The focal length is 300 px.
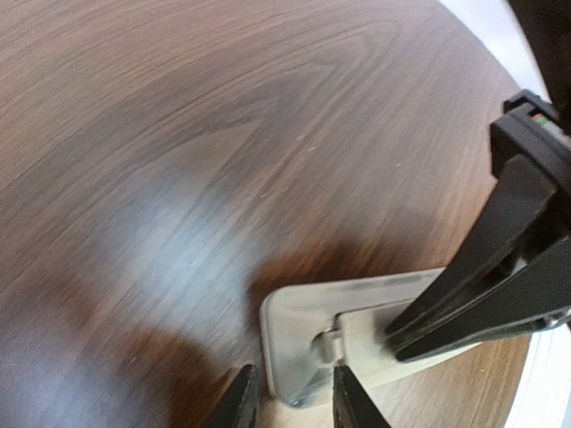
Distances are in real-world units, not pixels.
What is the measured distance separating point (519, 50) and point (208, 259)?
59.4 cm

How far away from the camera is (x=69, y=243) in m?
0.098

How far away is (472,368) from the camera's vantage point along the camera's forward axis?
0.154m

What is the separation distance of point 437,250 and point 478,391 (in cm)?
10.2

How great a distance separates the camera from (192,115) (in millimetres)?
136

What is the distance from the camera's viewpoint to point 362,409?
0.064 m

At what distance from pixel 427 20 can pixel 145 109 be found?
36.5cm

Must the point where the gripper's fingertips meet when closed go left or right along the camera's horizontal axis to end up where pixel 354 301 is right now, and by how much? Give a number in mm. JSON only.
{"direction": "right", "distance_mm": 23}

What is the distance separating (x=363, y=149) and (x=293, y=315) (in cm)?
11.0

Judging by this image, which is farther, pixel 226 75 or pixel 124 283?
pixel 226 75

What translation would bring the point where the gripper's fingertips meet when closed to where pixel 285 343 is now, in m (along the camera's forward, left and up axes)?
(0.008, 0.004, 0.010)

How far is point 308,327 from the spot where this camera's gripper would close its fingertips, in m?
0.019

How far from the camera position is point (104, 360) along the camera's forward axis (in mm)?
91

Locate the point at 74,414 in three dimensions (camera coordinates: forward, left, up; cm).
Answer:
(7.8, 8.4, -7.4)

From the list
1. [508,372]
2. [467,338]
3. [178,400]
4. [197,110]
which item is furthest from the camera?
[508,372]

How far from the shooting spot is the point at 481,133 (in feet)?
0.805

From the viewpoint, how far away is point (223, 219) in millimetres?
127

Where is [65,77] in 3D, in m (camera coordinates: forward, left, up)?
(0.115, 0.121, 0.077)

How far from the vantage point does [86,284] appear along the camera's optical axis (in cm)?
9.7

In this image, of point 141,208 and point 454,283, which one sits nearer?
point 454,283

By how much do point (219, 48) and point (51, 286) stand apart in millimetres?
154

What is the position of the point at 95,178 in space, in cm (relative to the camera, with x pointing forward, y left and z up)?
(11.0, 8.5, 1.9)

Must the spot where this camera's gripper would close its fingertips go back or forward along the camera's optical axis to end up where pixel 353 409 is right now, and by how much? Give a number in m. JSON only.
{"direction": "back", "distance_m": 0.028}

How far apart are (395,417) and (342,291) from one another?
8.1 cm

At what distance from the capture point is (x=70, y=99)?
4.47 inches

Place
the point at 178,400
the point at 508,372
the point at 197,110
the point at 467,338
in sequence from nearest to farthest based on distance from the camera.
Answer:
the point at 467,338
the point at 178,400
the point at 197,110
the point at 508,372
